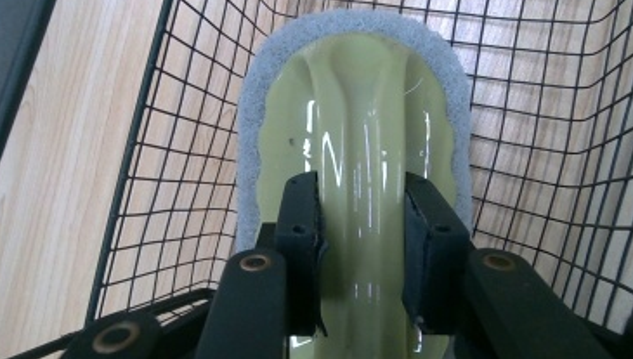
Would the spot at pixel (184, 231) be more than 50cm from the camera in this shot? Yes or no? No
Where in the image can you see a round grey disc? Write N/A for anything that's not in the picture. N/A
Find a pale green scrubber. Give the pixel, then the depth in cm. Write N/A for anything that's not in the picture. (358, 148), 8.9cm
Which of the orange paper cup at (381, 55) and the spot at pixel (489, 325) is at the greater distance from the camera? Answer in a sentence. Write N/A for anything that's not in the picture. N/A
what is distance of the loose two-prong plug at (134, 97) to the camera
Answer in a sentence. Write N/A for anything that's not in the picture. N/A
